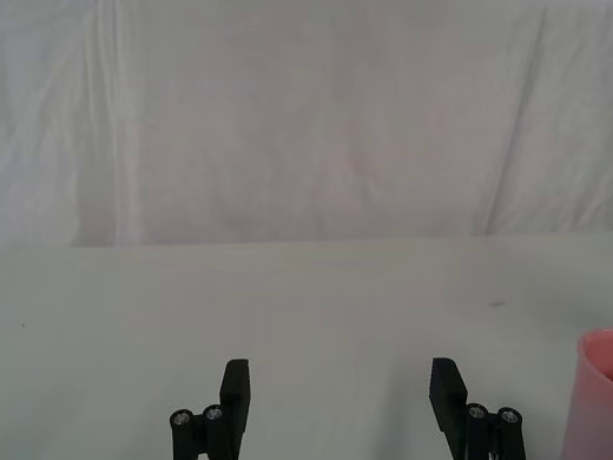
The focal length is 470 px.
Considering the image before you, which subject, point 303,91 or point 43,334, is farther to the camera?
point 303,91

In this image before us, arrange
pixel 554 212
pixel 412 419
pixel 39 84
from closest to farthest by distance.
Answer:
pixel 412 419 → pixel 39 84 → pixel 554 212

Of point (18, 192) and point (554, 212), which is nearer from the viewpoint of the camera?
point (18, 192)

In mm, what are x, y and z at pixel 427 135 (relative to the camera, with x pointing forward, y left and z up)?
(593, -155, 122)

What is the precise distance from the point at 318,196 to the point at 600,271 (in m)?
0.347

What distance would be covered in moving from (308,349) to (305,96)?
0.994 feet

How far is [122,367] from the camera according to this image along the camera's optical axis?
0.382m

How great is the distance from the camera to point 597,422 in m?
0.259

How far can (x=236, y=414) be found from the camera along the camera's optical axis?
0.515 ft

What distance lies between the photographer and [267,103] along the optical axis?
21.75 inches

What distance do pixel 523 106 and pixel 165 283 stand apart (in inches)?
19.23

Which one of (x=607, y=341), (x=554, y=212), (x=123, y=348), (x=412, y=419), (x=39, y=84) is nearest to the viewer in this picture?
(x=607, y=341)

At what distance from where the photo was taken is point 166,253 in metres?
0.563

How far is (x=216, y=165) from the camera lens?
1.909 feet

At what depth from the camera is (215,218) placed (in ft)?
2.014

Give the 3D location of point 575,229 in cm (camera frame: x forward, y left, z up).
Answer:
(68.7, -40.2, 0.1)

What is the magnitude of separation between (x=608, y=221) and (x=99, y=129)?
28.27 inches

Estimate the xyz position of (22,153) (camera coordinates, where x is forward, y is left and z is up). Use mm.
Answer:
(552, 336, 90)

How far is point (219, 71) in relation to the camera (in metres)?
0.529

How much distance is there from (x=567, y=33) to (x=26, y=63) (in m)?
0.632

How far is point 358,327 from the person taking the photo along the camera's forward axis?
16.96 inches

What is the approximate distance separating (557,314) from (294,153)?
34.2 cm

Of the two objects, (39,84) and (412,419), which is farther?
(39,84)
